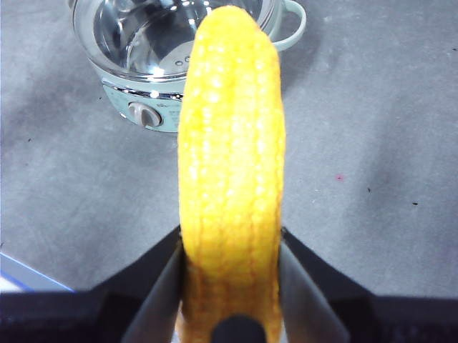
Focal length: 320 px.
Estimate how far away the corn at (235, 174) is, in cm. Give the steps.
True size ~ 3.2 cm
Opposite edges: (178, 174), (282, 175)
Size in pixels = sqrt((282 - 178)**2 + (175 - 174)**2) = 104 px
Depth = focal length * true size / size in pixels = 320 * 3.2 / 104 = 9.8 cm
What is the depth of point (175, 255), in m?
0.102
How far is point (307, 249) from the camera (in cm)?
10.8
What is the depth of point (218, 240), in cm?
10.0
